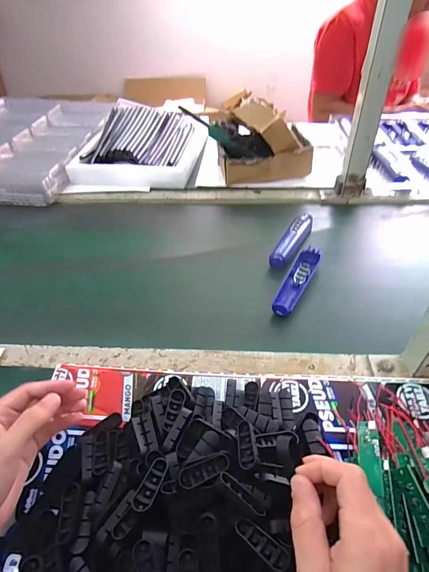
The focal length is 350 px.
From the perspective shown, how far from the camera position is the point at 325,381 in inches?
16.94

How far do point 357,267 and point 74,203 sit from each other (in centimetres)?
65.6

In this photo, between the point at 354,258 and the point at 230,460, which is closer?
the point at 230,460

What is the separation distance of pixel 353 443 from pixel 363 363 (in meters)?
0.122

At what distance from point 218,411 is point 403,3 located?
64.8 cm

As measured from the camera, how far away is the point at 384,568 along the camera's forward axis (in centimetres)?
20.8

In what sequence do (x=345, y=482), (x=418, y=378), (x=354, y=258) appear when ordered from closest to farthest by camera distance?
(x=345, y=482), (x=418, y=378), (x=354, y=258)

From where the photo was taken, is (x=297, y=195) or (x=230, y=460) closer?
(x=230, y=460)

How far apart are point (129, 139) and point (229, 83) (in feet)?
5.559

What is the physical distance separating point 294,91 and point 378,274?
1.939 metres

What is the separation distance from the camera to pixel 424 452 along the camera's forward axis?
0.318m

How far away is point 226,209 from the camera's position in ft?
2.671

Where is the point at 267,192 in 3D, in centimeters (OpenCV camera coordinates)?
(12.1, -21.1, 78.5)

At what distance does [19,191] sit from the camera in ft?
2.510

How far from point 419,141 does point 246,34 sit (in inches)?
67.47

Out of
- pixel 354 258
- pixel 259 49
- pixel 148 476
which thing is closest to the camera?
pixel 148 476

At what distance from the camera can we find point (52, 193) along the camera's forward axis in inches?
31.06

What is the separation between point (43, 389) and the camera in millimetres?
346

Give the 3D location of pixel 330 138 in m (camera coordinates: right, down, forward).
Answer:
(0.337, -0.427, 1.006)

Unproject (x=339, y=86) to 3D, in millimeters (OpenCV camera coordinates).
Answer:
(411, -654, 1139)

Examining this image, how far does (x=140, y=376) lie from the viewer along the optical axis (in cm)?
44.0

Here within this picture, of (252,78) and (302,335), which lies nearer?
(302,335)

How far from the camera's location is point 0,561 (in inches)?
12.20
